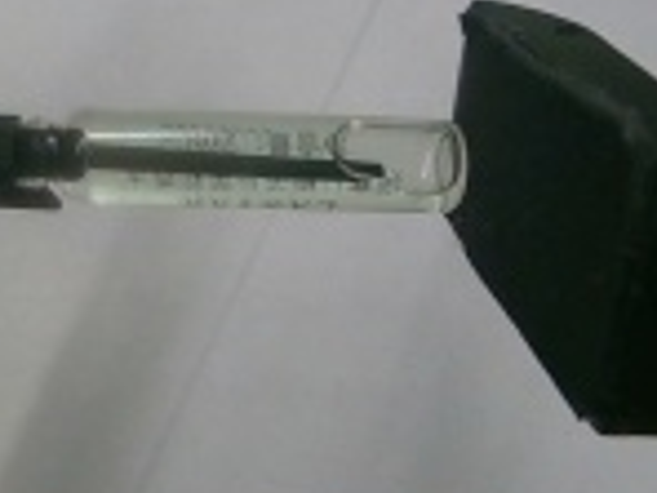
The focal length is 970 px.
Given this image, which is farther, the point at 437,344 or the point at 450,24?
the point at 450,24

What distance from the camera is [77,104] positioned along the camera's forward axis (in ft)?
0.561

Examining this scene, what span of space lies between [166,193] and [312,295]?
0.268 feet

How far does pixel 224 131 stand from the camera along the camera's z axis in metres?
0.094

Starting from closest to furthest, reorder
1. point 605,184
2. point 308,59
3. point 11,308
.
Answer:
point 605,184 < point 11,308 < point 308,59

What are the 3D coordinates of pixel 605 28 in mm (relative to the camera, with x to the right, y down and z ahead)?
(56, -45, 209)

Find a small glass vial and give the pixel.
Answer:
[255, 162]

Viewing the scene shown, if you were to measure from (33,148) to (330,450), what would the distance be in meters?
0.091

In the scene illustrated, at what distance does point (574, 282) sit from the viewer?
0.316 feet

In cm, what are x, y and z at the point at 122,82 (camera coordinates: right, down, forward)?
(-3.9, -3.1, 17.5)

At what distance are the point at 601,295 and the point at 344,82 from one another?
0.104 m

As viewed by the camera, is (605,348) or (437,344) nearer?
(605,348)

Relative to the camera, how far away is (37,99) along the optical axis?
0.169 meters

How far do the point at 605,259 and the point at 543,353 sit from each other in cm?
1.5

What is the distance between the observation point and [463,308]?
0.179 metres

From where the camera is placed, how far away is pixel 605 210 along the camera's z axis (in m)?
0.091

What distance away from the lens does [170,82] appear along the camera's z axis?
17.8 centimetres

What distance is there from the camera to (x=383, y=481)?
16.5 cm
